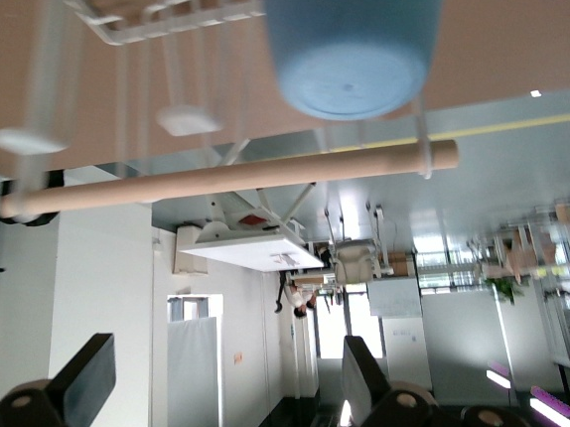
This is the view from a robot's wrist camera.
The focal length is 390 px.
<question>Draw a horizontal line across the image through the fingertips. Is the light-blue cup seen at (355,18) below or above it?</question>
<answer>above</answer>
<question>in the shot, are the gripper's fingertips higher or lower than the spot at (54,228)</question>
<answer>lower</answer>
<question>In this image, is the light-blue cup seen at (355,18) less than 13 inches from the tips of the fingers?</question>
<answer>yes</answer>
